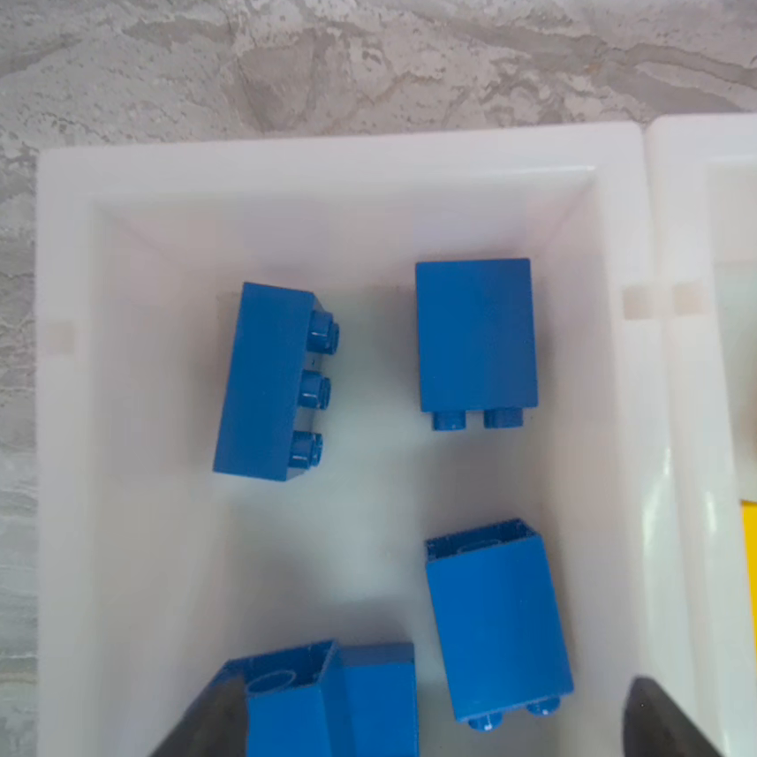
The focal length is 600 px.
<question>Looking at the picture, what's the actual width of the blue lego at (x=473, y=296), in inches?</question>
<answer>Edge to edge, the blue lego at (x=473, y=296) spans 1.2 inches.</answer>
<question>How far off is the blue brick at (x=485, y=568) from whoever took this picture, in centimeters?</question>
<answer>In camera coordinates, the blue brick at (x=485, y=568) has a depth of 15.4 centimeters.</answer>
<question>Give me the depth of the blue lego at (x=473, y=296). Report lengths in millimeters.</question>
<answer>From where the picture was taken, the blue lego at (x=473, y=296) is about 161 millimeters away.</answer>
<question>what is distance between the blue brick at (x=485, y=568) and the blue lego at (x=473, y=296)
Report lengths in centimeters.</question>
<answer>The vector from the blue brick at (x=485, y=568) to the blue lego at (x=473, y=296) has a length of 6.7 centimeters.</answer>
